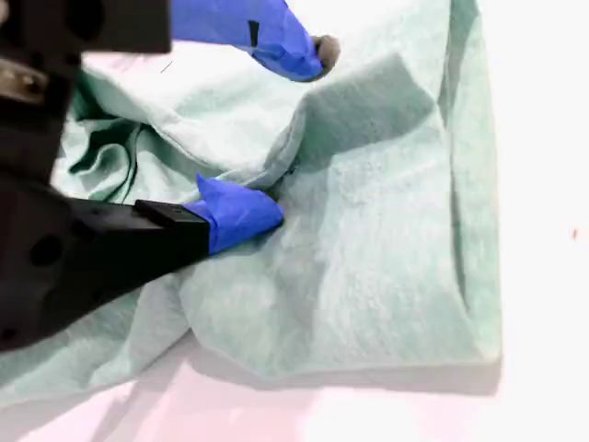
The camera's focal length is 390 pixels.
Can you tell how far the surface at 493,372 is from the camera? A rough figure will do. Answer: Estimated at 0.11 m.
